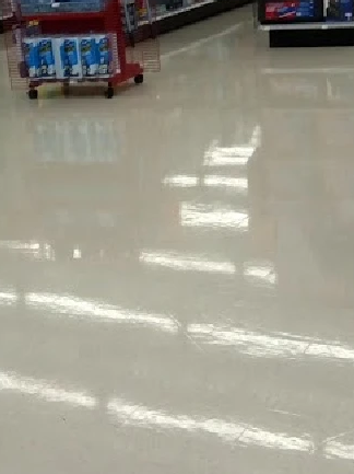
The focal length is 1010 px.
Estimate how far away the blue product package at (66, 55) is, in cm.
875.8
